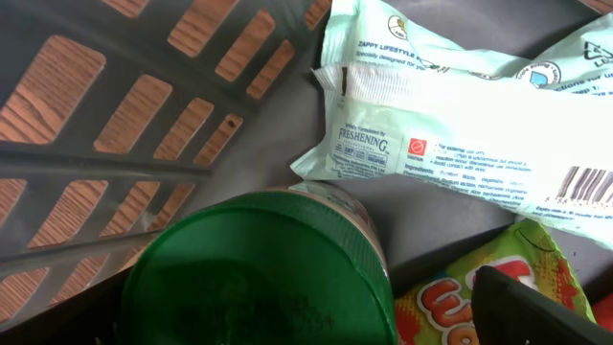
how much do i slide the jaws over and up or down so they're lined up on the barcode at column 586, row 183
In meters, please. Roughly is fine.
Right by 0.08 metres, then up by 0.03 metres
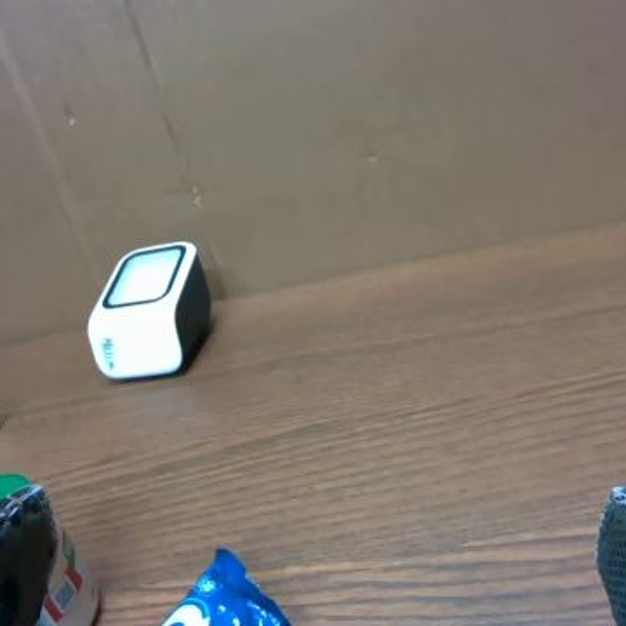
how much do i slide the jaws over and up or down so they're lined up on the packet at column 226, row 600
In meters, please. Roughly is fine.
Left by 0.04 metres, then down by 0.15 metres
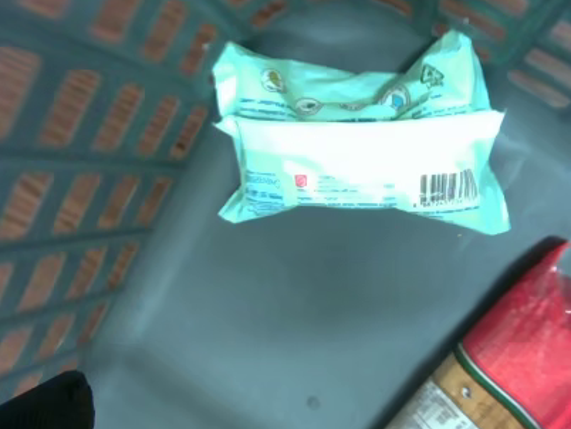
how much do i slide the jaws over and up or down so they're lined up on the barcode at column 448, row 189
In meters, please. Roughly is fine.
Right by 0.05 metres, then up by 0.01 metres
